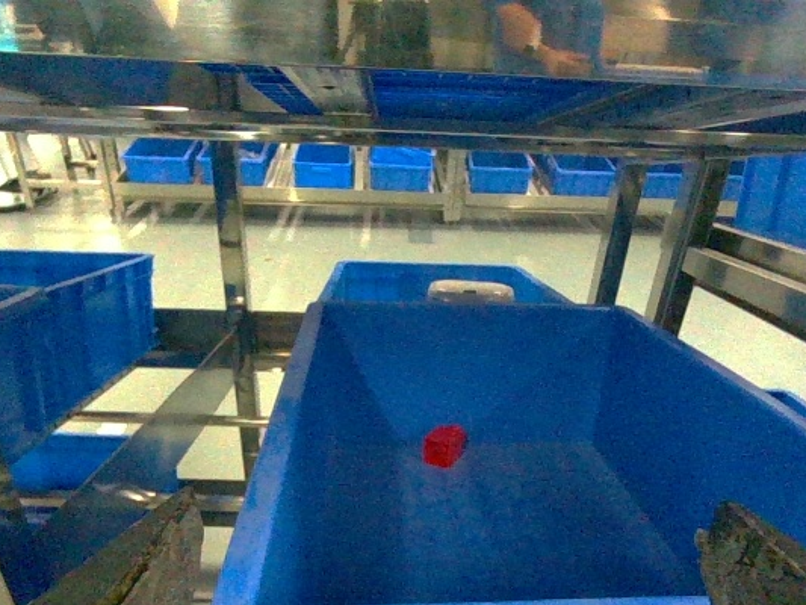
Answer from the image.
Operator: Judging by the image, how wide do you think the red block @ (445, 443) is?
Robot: Just about 0.051 metres.
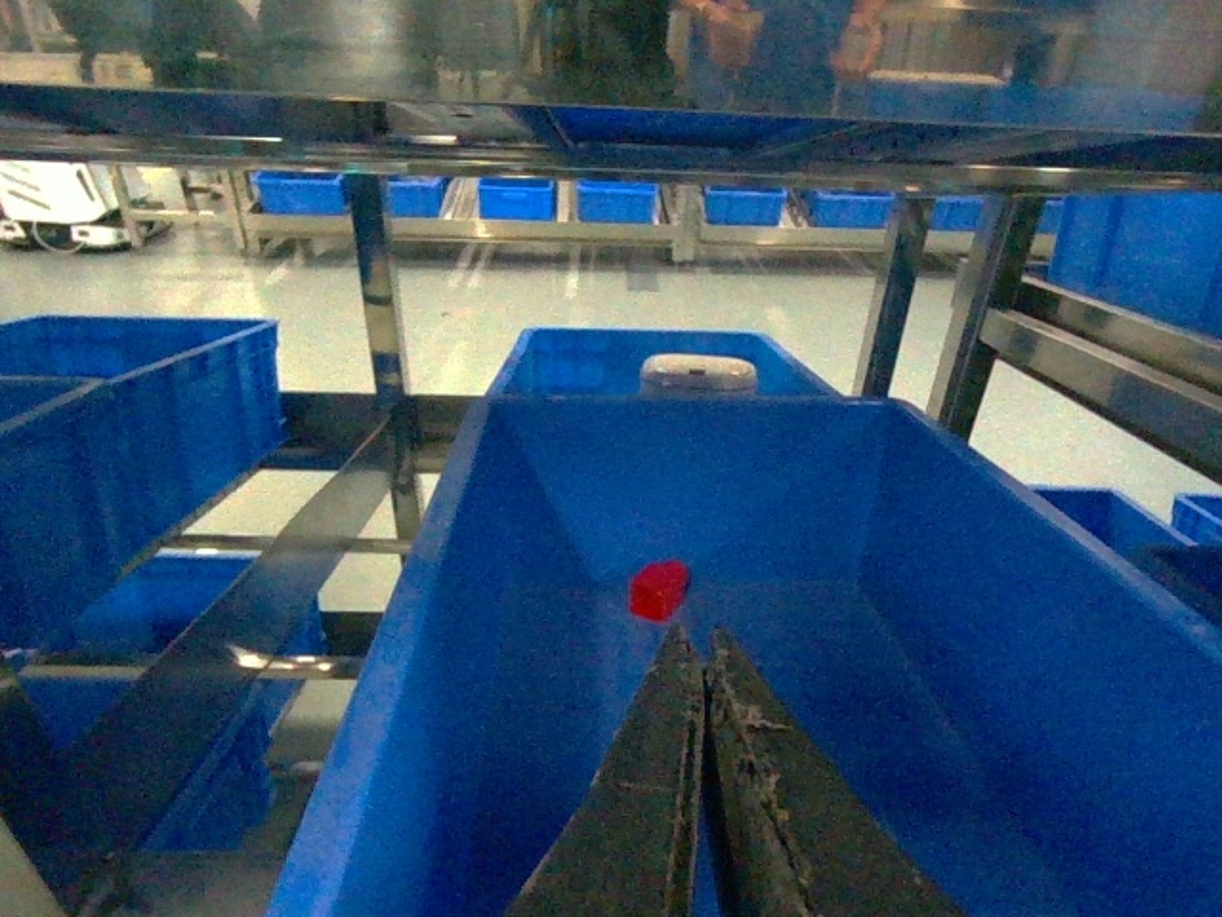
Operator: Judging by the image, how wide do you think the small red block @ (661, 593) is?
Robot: Just about 0.044 metres.
